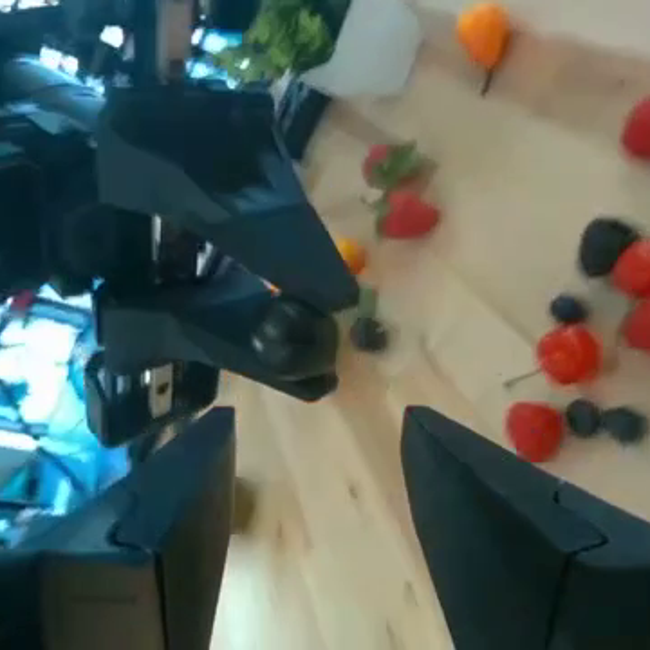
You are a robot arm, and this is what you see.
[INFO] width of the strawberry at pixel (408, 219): 3.5 cm
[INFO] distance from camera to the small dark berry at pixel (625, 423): 21.9 cm
